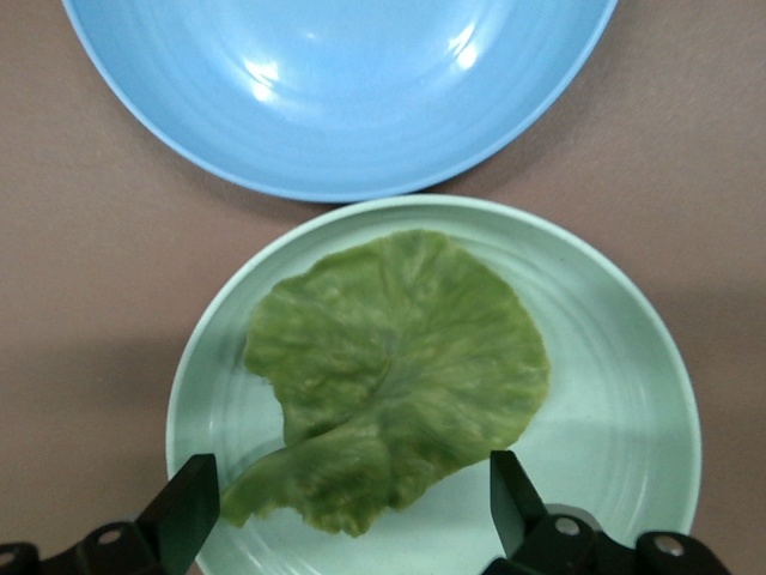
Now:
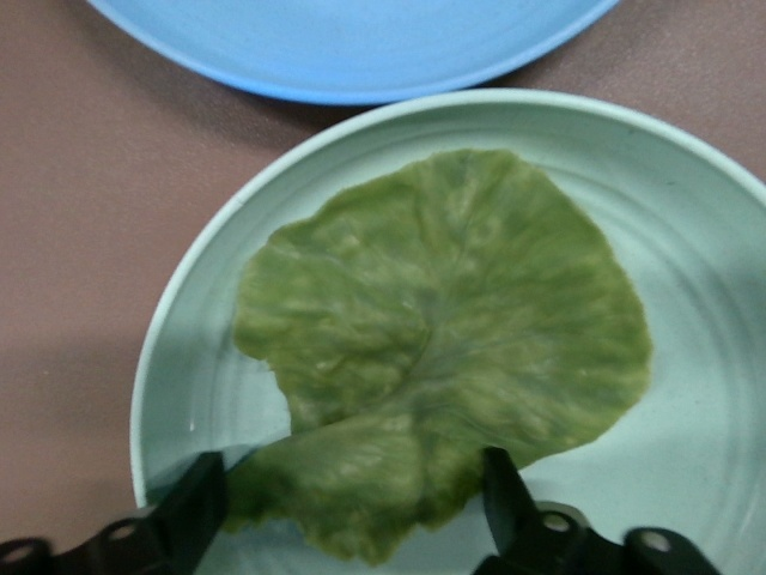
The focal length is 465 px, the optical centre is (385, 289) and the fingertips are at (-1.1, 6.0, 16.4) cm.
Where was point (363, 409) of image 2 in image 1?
[338, 416]
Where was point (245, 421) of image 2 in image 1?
[250, 421]
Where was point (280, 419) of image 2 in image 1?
[276, 421]
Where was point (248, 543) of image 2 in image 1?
[256, 524]
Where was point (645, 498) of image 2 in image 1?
[554, 477]
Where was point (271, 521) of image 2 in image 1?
[274, 509]
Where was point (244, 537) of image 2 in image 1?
[252, 521]
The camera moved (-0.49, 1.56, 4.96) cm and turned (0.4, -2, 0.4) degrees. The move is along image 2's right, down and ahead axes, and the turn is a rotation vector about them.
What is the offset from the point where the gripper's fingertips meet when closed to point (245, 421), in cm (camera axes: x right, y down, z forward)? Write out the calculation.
Same point in image 1: (250, 421)
Lens distortion: small
Without the rotation = (250, 421) rotated by (-0.4, 2, -0.4) degrees = (268, 424)
Disparity in x = 268 - 245 = 23 px
Pixels from centre = 268 - 385 = -117 px
Depth = (focal length * move right - pixels from centre * move ahead) / disparity = (465 * (-0.49) - (-117) * 4.96) / 23 = (-227.85 - (-580.32)) / 23 = 352.47 / 23 = 15.3 cm
Right of the camera = (x - centre x) * depth / focal length = (245 - 385) * 15.3 / 465 = -4.6 cm
Down from the camera = (y - centre y) * depth / focal length = (421 - 289) * 15.3 / 465 = 4.3 cm
Offset = (right, down, depth) - fingertips = (-4.6, 4.3, 15.3) - (-1.1, 6.0, 16.4) = (-3.5, -1.7, -1.1) cm
If I closed now, would that point be between the fingertips? maybe
